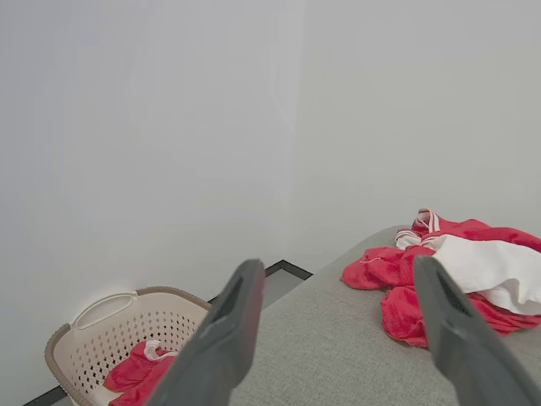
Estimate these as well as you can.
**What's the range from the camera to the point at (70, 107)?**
571 mm

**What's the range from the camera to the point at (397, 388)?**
286 mm

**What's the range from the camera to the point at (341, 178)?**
866 mm

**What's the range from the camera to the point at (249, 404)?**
292 mm

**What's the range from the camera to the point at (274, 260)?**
1059 mm

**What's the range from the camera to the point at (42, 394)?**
671 mm

